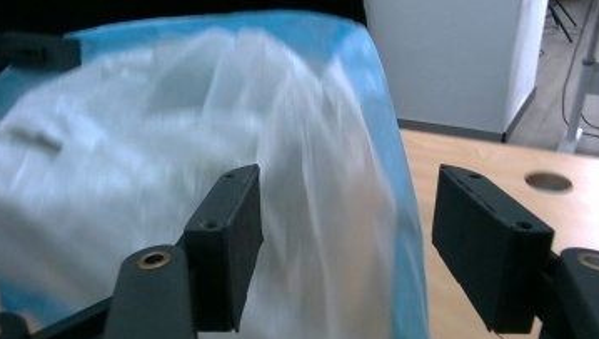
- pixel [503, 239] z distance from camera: 0.070 m.
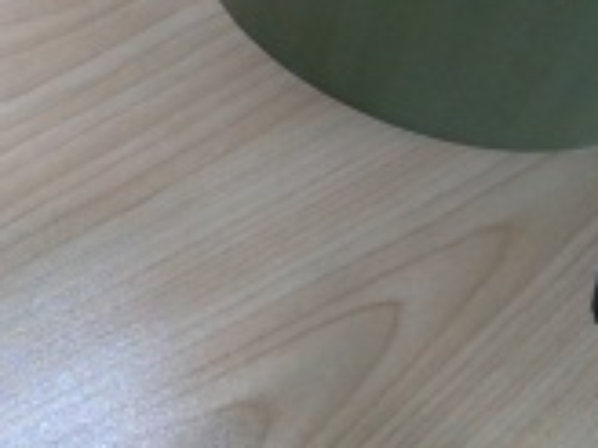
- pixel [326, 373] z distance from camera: 0.165 m.
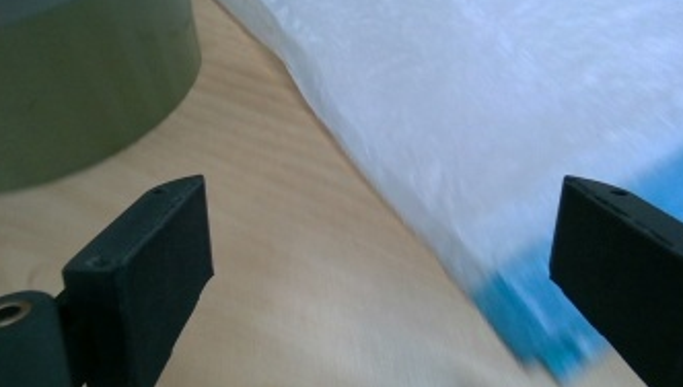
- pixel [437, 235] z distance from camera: 0.164 m.
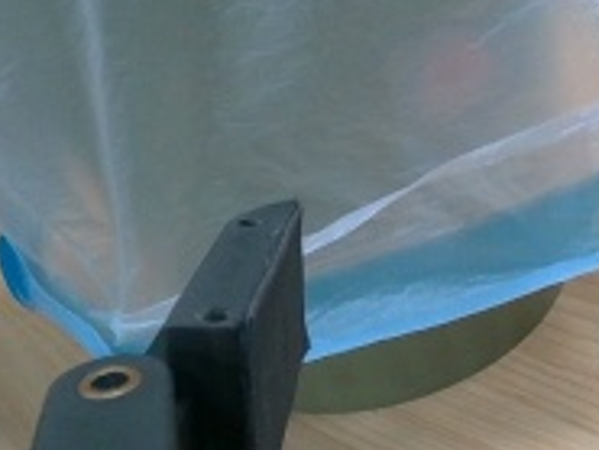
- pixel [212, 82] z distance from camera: 0.174 m.
